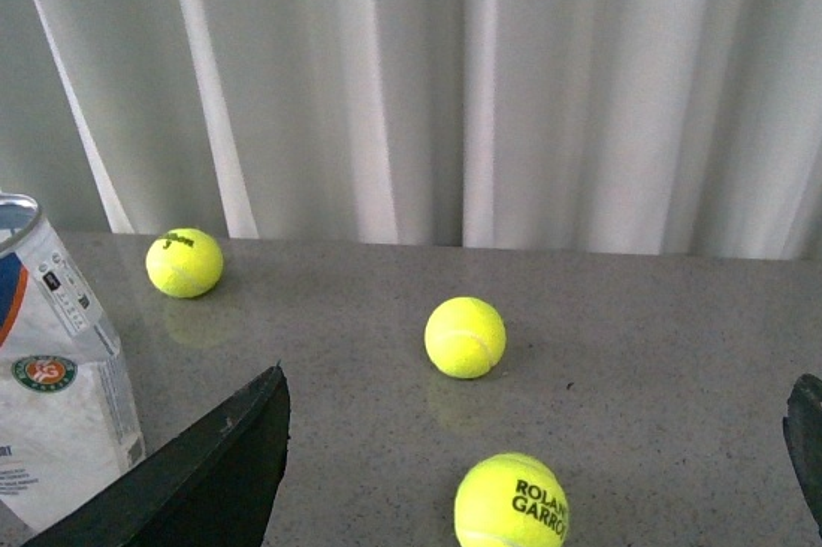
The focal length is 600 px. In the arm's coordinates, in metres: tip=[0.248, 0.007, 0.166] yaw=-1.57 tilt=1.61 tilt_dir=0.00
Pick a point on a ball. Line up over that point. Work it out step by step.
Ball: pixel (513, 514)
Going straight down, the gripper lands: below the image
Gap right in the image: about 0.007 m
Gap up in the image: about 0.148 m
Image right, in the arm's axes = (cos(yaw), sin(yaw)) = (cos(-1.57), sin(-1.57)) = (0.001, -1.000)
Image up, in the arm's axes = (-sin(yaw), cos(yaw)) = (1.000, 0.001)
Move = gap right * image right + gap up * image up = 0.007 * (0.001, -1.000) + 0.148 * (1.000, 0.001) = (0.148, -0.007) m
New position = tip + move = (0.248, 0.007) + (0.148, -0.007) = (0.396, 0.000) m
Length of the move = sqrt(0.148^2 + (-0.007)^2) = 0.148 m
Lined up to begin with (within 0.02 m)? 0.148 >= 0.02, so no
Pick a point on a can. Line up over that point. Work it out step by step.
Can: pixel (70, 434)
Going straight down, the gripper lands: below the image
Gap right in the image: about -0.234 m
Gap up in the image: about 0.160 m
Image right, in the arm's axes = (cos(yaw), sin(yaw)) = (cos(-1.57), sin(-1.57)) = (0.001, -1.000)
Image up, in the arm's axes = (-sin(yaw), cos(yaw)) = (1.000, 0.001)
Move = gap right * image right + gap up * image up = -0.234 * (0.001, -1.000) + 0.160 * (1.000, 0.001) = (0.160, 0.234) m
New position = tip + move = (0.248, 0.007) + (0.160, 0.234) = (0.408, 0.241) m
Length of the move = sqrt(0.160^2 + 0.234^2) = 0.283 m
Lined up to begin with (within 0.02 m)? 0.283 >= 0.02, so no
